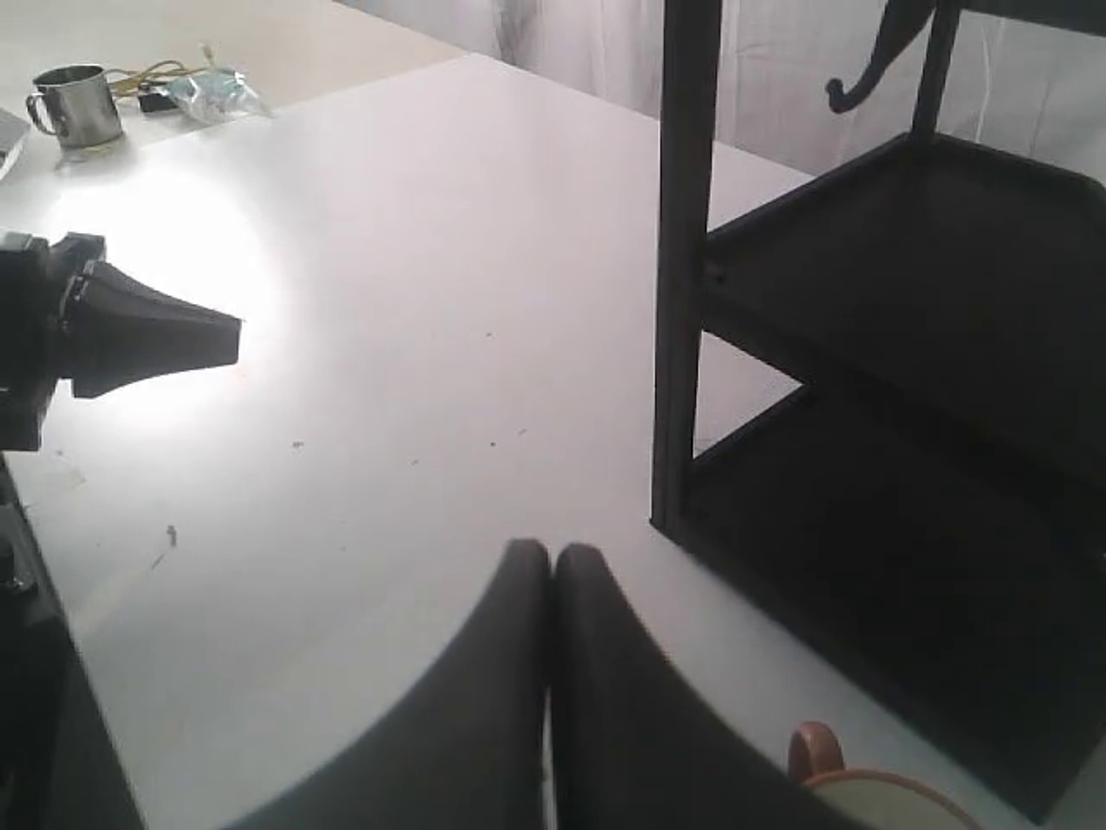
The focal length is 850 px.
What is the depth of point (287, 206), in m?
0.93
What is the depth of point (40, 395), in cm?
40.4
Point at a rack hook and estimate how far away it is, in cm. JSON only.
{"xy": [892, 38], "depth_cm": 27.8}
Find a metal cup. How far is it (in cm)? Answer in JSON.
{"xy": [75, 104], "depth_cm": 106.2}
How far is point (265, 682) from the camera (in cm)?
45.3
